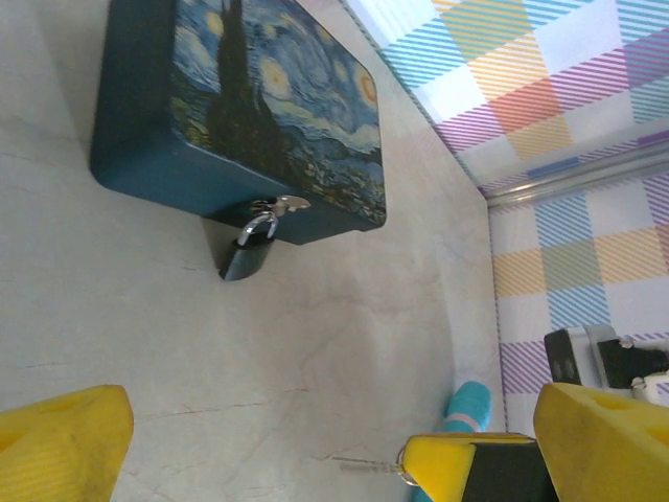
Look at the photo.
1. Point (x=666, y=195) or point (x=332, y=186): which one is farther away from the camera?
(1) point (x=666, y=195)
(2) point (x=332, y=186)
(1)
2. is point (x=191, y=69) more distant from the lens than point (x=583, y=95)
(1) No
(2) Yes
(1)
3. Give me the range from the camera to point (x=402, y=17).
(1) 77.3 cm
(2) 50.9 cm
(3) 117.3 cm
(4) 178.0 cm
(2)
